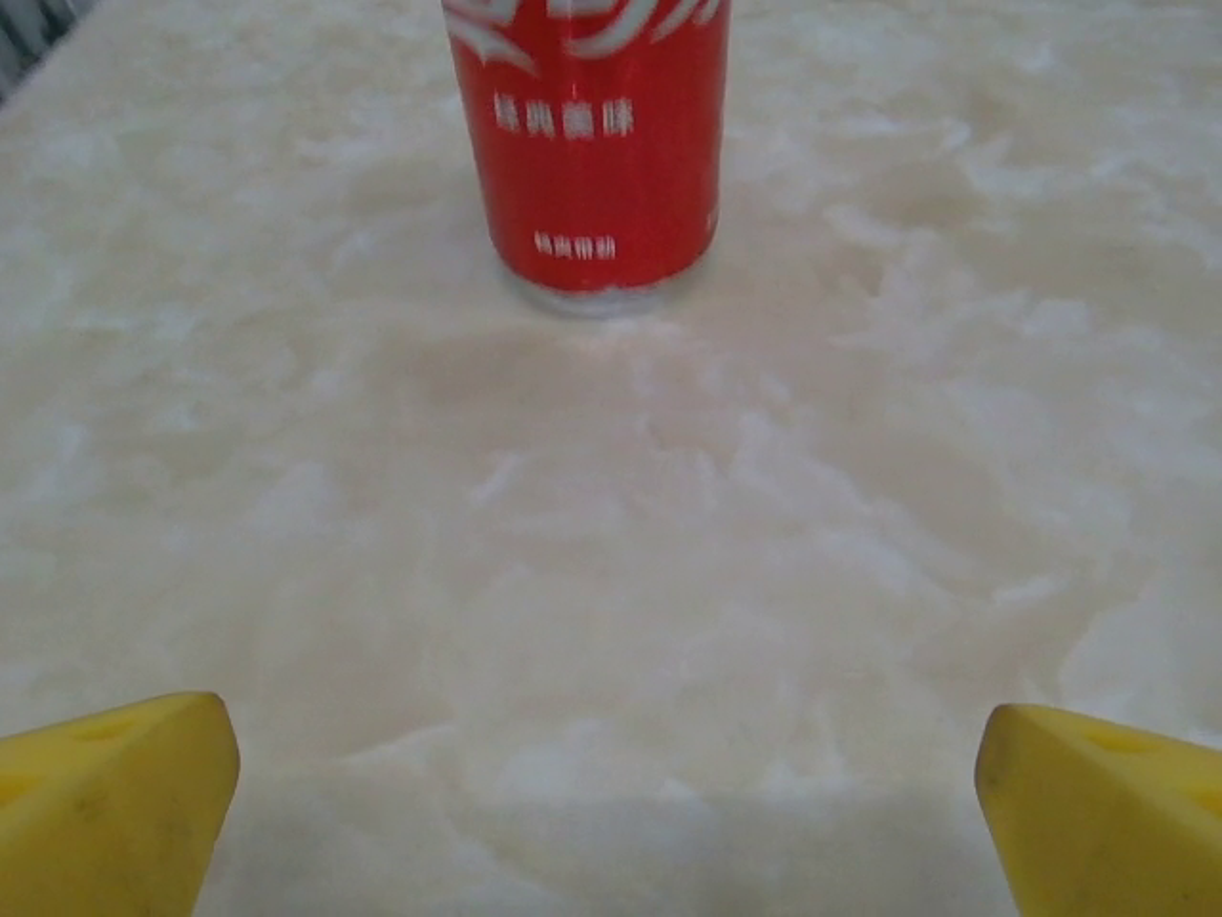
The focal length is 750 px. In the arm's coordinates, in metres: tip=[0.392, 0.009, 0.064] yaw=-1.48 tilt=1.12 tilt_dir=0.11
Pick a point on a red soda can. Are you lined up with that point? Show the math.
Red soda can: at (592, 96)
Going straight down, the gripper lands at: (613, 833)
Offset right in the image ≈ -0.003 m
Offset up in the image ≈ 0.129 m
Image right, in the arm's axes = (cos(yaw), sin(yaw)) = (cos(-1.48), sin(-1.48)) = (0.091, -0.996)
Image up, in the arm's axes = (-sin(yaw), cos(yaw)) = (0.996, 0.091)
Move = offset right * image right + offset up * image up = -0.003 * (0.091, -0.996) + 0.129 * (0.996, 0.091) = (0.128, 0.015) m
New position = tip + move = (0.392, 0.009) + (0.128, 0.015) = (0.520, 0.024) m
Length of the move = sqrt(0.128^2 + 0.015^2) = 0.129 m
Lined up (within 0.02 m)? 0.129 >= 0.02, so no
